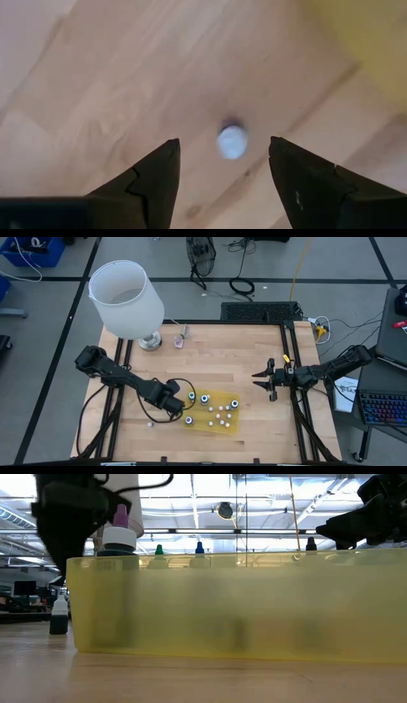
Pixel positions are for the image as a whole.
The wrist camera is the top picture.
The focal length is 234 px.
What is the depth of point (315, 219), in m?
0.069
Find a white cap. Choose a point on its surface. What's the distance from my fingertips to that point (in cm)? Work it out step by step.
Where the fingertips would meet: pixel (222, 143), depth: about 11.0 cm
White cap: pixel (231, 142), depth: about 14.8 cm
Forward = object depth - fingertip depth = 14.8 - 11.0 = 3.8 cm
Right of the fingertips: about 0.9 cm
Down from the fingertips: about 0.6 cm
Total distance = sqrt(forward^2 + right^2 + down^2) = sqrt(3.8^2 + 0.9^2 + 0.6^2) = 4.0 cm
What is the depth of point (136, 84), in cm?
19.1
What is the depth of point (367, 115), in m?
0.171
